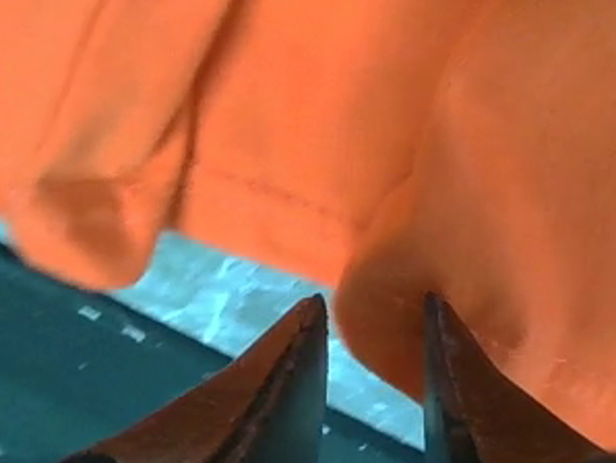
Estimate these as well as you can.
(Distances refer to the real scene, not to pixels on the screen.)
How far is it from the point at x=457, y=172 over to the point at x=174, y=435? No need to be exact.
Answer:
3 inches.
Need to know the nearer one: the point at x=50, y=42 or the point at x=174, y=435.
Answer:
The point at x=174, y=435.
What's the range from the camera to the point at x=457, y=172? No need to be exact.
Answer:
5 inches.
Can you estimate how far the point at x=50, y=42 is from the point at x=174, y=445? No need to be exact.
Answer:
3 inches.
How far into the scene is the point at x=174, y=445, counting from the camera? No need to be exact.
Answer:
3 inches.
